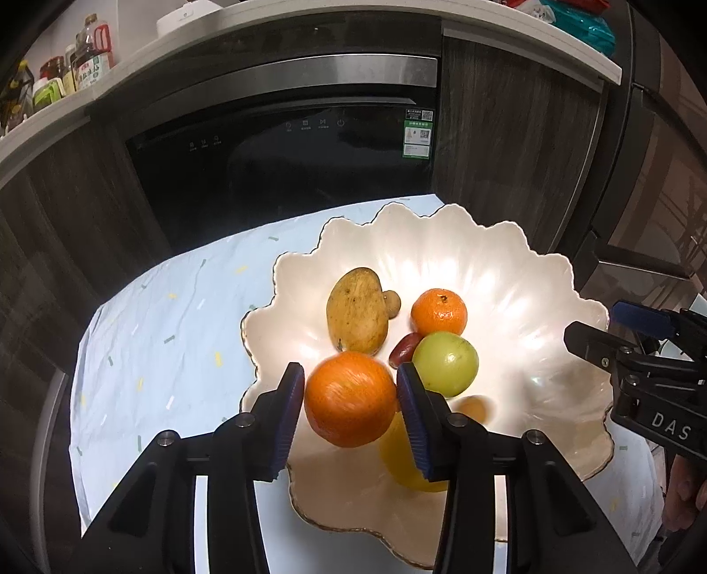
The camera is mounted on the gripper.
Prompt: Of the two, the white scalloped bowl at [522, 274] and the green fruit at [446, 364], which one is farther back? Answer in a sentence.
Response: Between the white scalloped bowl at [522, 274] and the green fruit at [446, 364], the one lying at greater depth is the white scalloped bowl.

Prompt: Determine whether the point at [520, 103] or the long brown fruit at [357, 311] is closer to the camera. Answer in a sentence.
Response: In the depth comparison of the point at [520, 103] and the long brown fruit at [357, 311], the closer one is the long brown fruit at [357, 311].

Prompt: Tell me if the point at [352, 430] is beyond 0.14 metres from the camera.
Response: no

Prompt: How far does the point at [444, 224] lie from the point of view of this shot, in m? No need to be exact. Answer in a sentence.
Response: The point at [444, 224] sits 0.25 metres from the camera.

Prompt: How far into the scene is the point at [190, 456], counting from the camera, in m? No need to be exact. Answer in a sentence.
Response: Looking through the camera, the point at [190, 456] is about 0.06 metres away.

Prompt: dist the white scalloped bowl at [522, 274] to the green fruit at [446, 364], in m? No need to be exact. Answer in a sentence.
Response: The real-world distance between the white scalloped bowl at [522, 274] and the green fruit at [446, 364] is approximately 0.14 metres.

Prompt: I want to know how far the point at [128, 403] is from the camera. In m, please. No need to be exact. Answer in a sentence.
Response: Judging by eye, the point at [128, 403] is 0.19 metres from the camera.

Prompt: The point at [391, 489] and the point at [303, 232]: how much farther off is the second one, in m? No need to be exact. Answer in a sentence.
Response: The range offset of the point at [303, 232] beyond the point at [391, 489] is 0.19 metres.

